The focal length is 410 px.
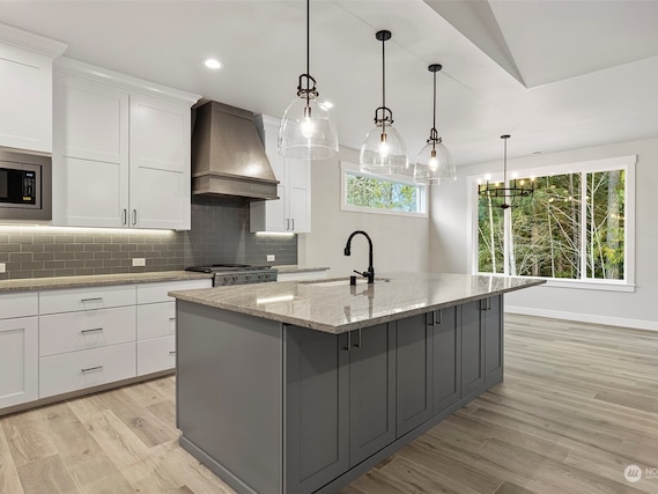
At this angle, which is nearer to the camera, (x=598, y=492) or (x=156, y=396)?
(x=598, y=492)

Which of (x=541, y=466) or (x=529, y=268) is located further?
(x=529, y=268)

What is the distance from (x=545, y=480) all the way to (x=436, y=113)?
361 cm

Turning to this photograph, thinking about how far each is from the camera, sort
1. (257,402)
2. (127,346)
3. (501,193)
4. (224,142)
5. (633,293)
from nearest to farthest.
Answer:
(257,402) → (127,346) → (224,142) → (633,293) → (501,193)

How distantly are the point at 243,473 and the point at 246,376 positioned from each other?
49cm

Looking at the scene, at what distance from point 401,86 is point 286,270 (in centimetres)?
231

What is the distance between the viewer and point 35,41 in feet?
9.70

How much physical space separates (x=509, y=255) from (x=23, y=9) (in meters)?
6.90

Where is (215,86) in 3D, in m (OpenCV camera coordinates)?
(-1.05, -1.50, 3.81)

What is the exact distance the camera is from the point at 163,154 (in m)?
3.93

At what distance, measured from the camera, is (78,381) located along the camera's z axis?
3196 mm

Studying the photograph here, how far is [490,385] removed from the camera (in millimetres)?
3375

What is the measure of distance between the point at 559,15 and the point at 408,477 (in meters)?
3.15

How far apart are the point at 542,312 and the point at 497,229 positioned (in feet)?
5.27

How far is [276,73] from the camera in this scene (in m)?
3.50

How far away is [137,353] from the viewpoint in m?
3.50

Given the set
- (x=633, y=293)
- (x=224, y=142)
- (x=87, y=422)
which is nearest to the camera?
(x=87, y=422)

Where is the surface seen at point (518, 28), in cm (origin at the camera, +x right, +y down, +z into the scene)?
(145, -167, 305)

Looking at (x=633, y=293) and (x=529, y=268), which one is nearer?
(x=633, y=293)

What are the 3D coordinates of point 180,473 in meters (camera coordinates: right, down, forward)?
(-0.79, 1.21, 2.19)

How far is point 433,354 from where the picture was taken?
105 inches

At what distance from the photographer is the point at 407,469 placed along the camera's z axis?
221 cm

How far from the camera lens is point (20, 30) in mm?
2857
